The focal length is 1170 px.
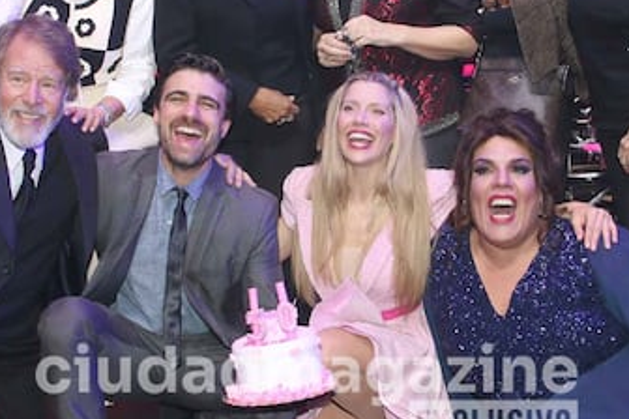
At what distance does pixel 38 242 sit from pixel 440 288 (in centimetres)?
100

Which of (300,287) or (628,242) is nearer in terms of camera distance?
(628,242)

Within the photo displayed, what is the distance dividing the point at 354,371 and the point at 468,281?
1.19 ft

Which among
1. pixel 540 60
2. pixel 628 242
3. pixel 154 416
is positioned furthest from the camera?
pixel 154 416

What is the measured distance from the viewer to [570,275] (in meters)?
2.68

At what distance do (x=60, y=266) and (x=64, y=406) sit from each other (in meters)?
0.41

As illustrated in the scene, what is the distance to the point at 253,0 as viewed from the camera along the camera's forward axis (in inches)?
126

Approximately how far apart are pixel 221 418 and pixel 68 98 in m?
0.92

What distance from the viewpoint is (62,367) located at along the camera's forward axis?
2772 millimetres

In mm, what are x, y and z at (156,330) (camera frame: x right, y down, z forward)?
(-409, 312, 3037)

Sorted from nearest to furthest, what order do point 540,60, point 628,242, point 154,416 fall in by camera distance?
point 628,242, point 540,60, point 154,416

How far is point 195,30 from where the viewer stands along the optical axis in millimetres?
3256

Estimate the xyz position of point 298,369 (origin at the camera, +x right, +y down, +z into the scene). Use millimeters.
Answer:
(-36, 365, 2674)

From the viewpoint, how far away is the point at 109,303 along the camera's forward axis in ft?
10.1

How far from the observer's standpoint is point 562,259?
8.82 feet

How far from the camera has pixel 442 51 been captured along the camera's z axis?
123 inches

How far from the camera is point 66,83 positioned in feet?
9.28

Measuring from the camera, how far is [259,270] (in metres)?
3.00

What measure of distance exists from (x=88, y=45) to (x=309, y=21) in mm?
620

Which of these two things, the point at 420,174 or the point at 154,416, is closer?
the point at 420,174

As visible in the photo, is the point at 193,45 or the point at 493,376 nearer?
the point at 493,376

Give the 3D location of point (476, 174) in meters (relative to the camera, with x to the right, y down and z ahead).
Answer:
(0.38, -0.08, 2.72)

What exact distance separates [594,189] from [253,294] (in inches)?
209
